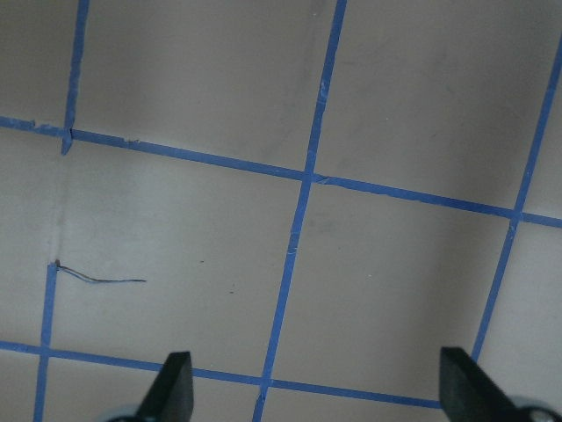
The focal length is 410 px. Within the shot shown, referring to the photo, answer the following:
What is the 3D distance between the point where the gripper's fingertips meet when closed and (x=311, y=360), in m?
0.329

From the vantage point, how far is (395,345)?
1.543ft

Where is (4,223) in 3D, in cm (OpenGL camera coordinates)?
(-29.1, -1.6, -41.8)

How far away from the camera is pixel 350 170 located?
0.431 meters

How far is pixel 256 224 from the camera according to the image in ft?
1.426

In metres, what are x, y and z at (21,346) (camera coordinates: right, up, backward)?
(-0.290, -0.152, -0.442)

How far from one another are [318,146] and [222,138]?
0.099 m

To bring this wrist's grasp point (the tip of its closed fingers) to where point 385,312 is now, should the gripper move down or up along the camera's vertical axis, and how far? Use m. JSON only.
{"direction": "down", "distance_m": 0.059}

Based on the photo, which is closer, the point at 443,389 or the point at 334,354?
the point at 443,389

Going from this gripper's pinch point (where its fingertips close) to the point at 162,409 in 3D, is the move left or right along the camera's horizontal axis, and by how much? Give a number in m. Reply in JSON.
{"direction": "left", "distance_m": 0.044}

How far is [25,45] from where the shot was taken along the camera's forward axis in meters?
0.389

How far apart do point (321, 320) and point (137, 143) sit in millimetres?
275

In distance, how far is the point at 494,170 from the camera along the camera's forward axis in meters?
0.441

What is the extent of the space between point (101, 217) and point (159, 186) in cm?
6.9

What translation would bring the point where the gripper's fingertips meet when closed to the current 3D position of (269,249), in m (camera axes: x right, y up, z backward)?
(-0.029, 0.016, -0.281)

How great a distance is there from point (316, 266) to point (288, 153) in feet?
0.419

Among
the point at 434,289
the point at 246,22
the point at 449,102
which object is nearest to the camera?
the point at 246,22

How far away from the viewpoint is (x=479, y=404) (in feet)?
0.379

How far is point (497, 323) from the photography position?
1.554ft

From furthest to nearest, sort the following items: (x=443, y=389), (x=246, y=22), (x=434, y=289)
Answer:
(x=434, y=289) → (x=246, y=22) → (x=443, y=389)

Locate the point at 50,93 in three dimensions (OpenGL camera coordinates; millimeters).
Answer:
(-232, 113, -398)

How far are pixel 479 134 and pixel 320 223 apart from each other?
19.3 centimetres

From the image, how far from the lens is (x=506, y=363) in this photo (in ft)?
1.587

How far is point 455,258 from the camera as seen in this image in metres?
0.456

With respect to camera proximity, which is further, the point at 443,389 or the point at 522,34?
the point at 522,34

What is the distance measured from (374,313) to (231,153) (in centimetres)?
24.0

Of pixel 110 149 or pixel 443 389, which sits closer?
pixel 443 389
